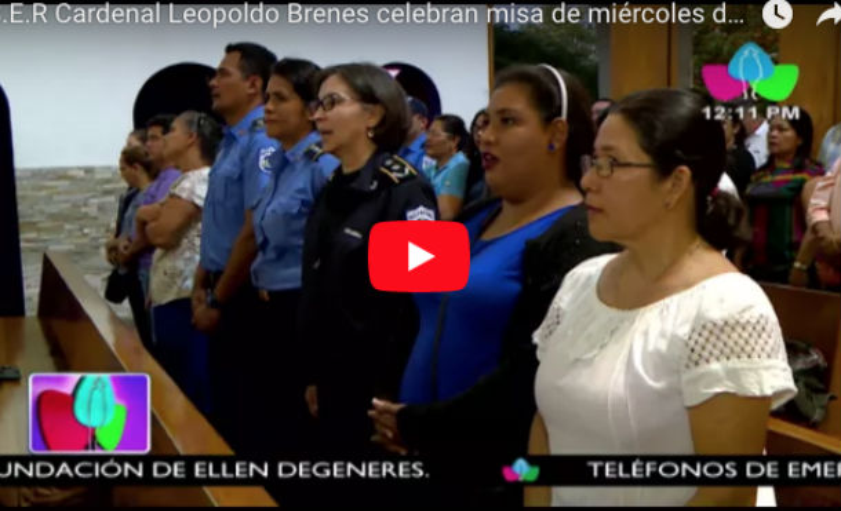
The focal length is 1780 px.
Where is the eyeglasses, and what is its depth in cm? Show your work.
Pixel: (607, 165)
Opposite edges: (581, 164), (656, 165)
Size in the image = √((656 - 581)² + (165 - 164)²) = 75 px
True size ≈ 13.1 cm
Distance from the camera = focal length · true size / size in the image = 1780 · 13.1 / 75 = 310.9 cm
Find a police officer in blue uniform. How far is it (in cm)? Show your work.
Pixel: (281, 269)
Opposite edges: (281, 496), (294, 62)
Size in the image = √((294 - 281)² + (496 - 62)²) = 434 px
True size ≈ 106.0 cm
Distance from the camera = focal length · true size / size in the image = 1780 · 106.0 / 434 = 434.7 cm
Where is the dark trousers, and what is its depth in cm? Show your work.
Pixel: (275, 379)
Opposite edges: (270, 292), (277, 455)
Size in the image = √((277 - 270)² + (455 - 292)²) = 163 px
True size ≈ 40.1 cm
Distance from the camera = focal length · true size / size in the image = 1780 · 40.1 / 163 = 437.9 cm
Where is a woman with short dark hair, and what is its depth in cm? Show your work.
Pixel: (502, 285)
Opposite edges: (436, 500), (560, 75)
Size in the image = √((560 - 436)² + (500 - 75)²) = 443 px
True size ≈ 84.7 cm
Distance from the camera = focal length · true size / size in the image = 1780 · 84.7 / 443 = 340.3 cm
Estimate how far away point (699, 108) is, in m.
3.095
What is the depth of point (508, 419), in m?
3.418
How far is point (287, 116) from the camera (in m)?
4.178
